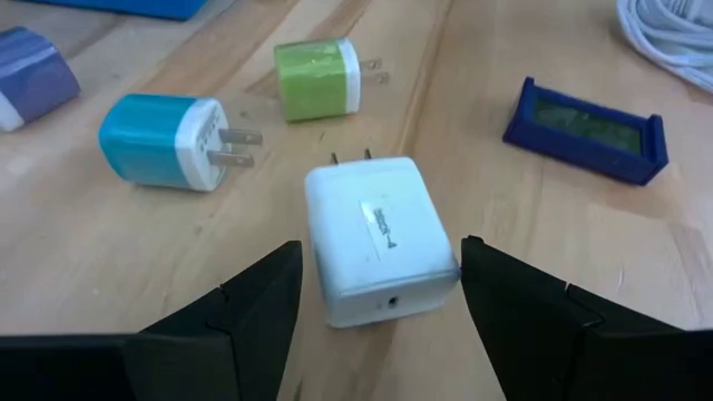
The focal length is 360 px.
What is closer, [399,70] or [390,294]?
[390,294]

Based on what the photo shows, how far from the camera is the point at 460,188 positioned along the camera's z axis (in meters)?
0.15

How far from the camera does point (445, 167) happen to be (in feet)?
0.52

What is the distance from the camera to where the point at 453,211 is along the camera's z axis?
143 millimetres

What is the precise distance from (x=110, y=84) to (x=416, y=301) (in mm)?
183

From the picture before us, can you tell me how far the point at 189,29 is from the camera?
218mm

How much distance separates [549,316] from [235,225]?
10.6 centimetres

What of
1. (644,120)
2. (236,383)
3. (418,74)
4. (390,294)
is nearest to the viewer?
(236,383)

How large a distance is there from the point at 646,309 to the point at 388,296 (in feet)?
0.31

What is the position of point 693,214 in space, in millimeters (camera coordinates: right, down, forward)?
(140, 7, 148)

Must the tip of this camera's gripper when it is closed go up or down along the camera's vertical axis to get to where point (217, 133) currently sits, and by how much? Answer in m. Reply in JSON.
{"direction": "up", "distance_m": 0.043}

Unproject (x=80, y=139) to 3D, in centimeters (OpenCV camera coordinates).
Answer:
(-11.9, -2.5, 15.7)

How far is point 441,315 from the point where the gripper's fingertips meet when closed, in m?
0.03

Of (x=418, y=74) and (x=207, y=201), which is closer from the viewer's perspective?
(x=207, y=201)

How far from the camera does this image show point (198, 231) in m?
0.13

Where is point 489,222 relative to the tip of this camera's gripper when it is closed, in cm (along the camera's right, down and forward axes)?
(4.2, -0.9, 3.2)

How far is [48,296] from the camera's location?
0.374 ft

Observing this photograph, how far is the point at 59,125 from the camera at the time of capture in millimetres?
162

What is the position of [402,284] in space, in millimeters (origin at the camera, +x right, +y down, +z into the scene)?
(12, 22, 94)

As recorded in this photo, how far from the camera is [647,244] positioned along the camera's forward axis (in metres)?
0.14

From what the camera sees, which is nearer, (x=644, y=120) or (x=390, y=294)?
(x=390, y=294)

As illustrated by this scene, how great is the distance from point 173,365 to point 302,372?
0.225 ft

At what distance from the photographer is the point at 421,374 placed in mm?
106

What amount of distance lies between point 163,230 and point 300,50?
0.298 feet

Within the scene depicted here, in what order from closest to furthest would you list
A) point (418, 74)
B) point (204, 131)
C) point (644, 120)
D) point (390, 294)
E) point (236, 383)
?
1. point (236, 383)
2. point (390, 294)
3. point (204, 131)
4. point (644, 120)
5. point (418, 74)

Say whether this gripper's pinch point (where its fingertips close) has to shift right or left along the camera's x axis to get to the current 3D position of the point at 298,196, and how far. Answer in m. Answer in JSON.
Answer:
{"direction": "left", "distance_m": 0.033}

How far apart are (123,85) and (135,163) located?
8.1cm
